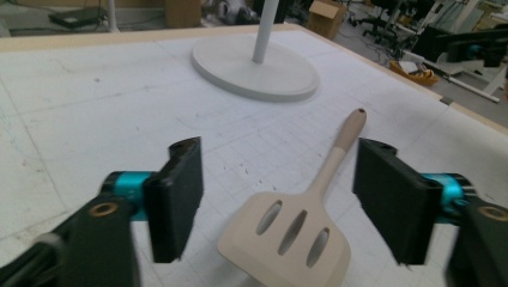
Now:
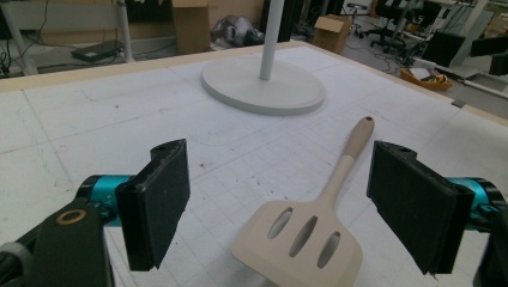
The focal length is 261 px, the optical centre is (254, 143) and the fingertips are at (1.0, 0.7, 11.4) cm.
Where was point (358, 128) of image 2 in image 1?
[350, 120]
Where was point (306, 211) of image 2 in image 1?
[295, 204]
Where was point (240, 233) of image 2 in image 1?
[226, 226]
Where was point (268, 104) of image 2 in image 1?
[261, 89]
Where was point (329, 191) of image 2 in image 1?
[319, 183]
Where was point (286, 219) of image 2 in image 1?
[275, 212]
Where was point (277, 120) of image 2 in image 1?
[268, 106]
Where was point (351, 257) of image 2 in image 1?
[340, 255]
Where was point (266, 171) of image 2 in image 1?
[255, 160]
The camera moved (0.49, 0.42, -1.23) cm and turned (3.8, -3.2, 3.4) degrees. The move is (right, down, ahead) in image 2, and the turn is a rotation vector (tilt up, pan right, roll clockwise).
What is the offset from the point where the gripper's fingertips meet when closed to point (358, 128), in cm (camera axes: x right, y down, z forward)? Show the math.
Match in image 1: (350, 120)
Lens distortion: small
Without the rotation = (350, 120) rotated by (-3.8, 3.2, -3.4) degrees = (365, 131)
Shift in x = 365 - 358 = 7 px, too small to triangulate
Depth ~ 34.4 cm
Right of the camera ~ 13.9 cm
Down from the camera ~ -2.0 cm
From the fingertips = (right, down, depth) - fingertips = (13.9, -2.0, 34.4) - (1.0, 0.7, 11.4) = (12.9, -2.7, 23.0) cm
Between the fingers? no
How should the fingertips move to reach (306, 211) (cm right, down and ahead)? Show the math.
Match in image 1: (295, 204)
Lens distortion: small
Without the rotation = (295, 204) rotated by (-3.8, 3.2, -3.4) degrees = (315, 220)
Shift in x = 315 - 306 = 9 px, too small to triangulate
Depth ~ 21.0 cm
Right of the camera = (x - centre x) * depth / focal length = (306 - 254) * 21.0 / 261 = 4.2 cm
Down from the camera = (y - centre y) * depth / focal length = (211 - 143) * 21.0 / 261 = 5.5 cm
From the fingertips = (right, down, depth) - fingertips = (4.2, 5.5, 21.0) - (1.0, 0.7, 11.4) = (3.2, 4.8, 9.6) cm
Between the fingers? no
